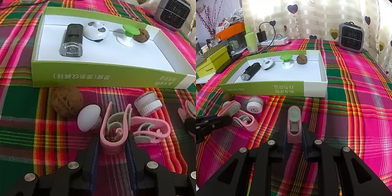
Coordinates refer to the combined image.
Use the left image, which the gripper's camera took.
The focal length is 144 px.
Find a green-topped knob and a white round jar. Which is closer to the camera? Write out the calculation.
Green-topped knob: at (128, 34), depth ≈ 22.9 cm
White round jar: at (147, 104), depth ≈ 14.9 cm
Compare the depths: 14.9 < 22.9
Closer to the camera: white round jar
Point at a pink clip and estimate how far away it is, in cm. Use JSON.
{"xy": [115, 129], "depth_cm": 12.1}
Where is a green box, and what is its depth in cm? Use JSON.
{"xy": [112, 79], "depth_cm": 15.8}
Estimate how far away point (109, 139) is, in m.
0.113
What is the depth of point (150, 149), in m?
0.141
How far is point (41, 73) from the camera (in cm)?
12.1
